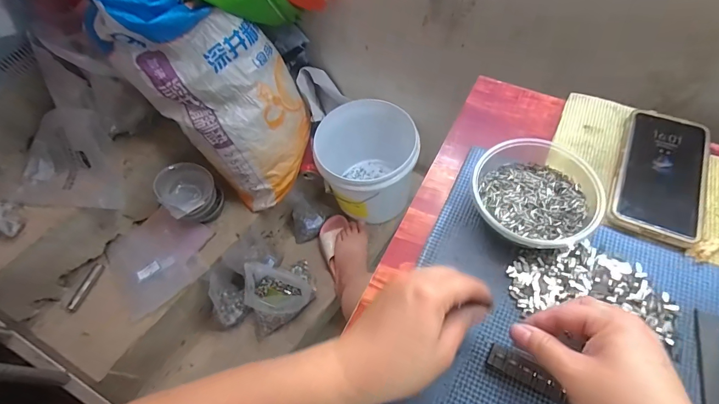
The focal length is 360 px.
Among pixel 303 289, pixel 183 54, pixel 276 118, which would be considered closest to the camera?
pixel 183 54

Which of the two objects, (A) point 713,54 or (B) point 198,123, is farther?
(B) point 198,123

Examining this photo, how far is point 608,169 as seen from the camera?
0.39 metres

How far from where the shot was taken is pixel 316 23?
91.3 centimetres

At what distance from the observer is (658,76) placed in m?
0.52

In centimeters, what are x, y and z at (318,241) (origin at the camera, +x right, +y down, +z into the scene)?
(-12.1, 11.8, 107.4)

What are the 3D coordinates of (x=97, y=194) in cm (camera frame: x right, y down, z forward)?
(-66.2, -1.9, 91.7)

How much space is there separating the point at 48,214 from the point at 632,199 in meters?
1.14

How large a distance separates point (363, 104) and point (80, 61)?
26.12 inches

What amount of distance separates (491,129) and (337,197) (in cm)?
71.6

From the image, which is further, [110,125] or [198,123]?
[110,125]

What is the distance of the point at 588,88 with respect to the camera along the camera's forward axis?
58.1 centimetres

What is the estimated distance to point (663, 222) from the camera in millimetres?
346

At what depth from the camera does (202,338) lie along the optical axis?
3.362 ft

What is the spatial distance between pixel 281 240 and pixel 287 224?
0.178 ft

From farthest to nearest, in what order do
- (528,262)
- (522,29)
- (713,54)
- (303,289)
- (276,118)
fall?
(303,289) → (276,118) → (522,29) → (713,54) → (528,262)

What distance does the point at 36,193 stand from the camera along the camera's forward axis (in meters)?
0.90

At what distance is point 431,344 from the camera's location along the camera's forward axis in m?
0.24

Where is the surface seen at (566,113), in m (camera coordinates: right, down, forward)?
(0.251, -0.107, 0.440)

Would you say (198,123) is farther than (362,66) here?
No

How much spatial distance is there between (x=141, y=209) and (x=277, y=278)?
0.42m

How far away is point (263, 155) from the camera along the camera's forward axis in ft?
2.87

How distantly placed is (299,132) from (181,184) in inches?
12.69
